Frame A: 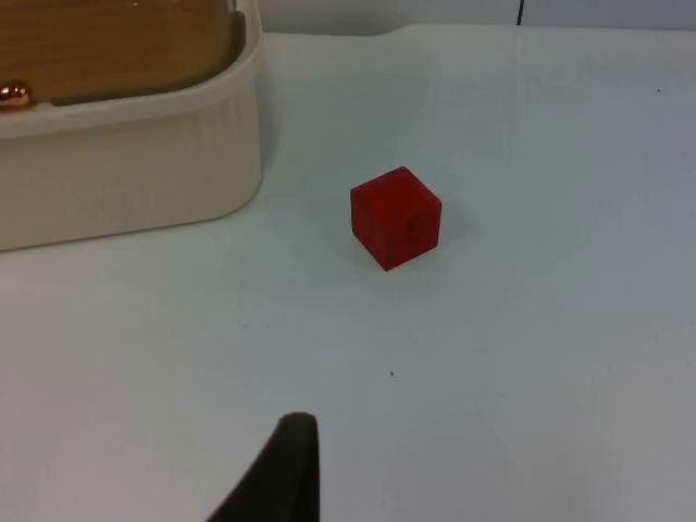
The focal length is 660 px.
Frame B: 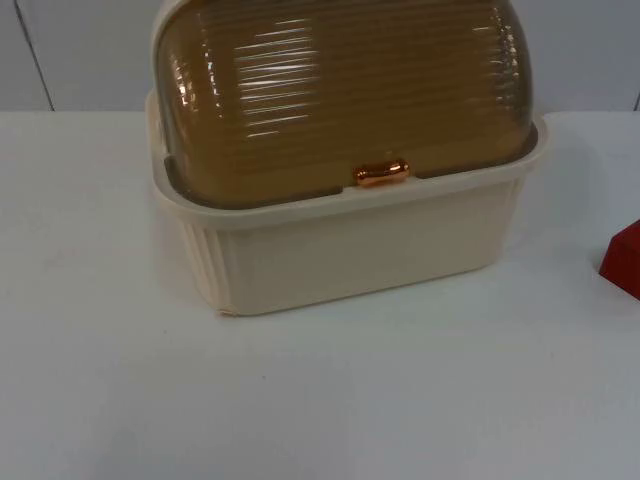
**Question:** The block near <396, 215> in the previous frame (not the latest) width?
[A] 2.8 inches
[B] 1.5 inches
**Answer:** [A]

